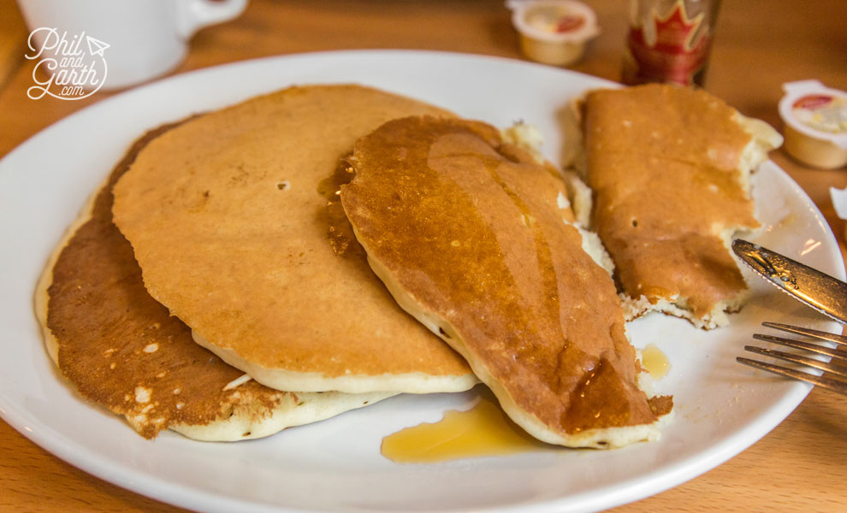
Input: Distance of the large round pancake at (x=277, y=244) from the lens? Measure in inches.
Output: 13.1 in
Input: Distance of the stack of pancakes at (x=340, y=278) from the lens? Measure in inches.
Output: 12.8 in
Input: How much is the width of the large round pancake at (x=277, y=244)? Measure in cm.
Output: 12.6 cm
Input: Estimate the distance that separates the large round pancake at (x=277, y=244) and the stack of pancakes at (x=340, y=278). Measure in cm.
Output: 2.9 cm
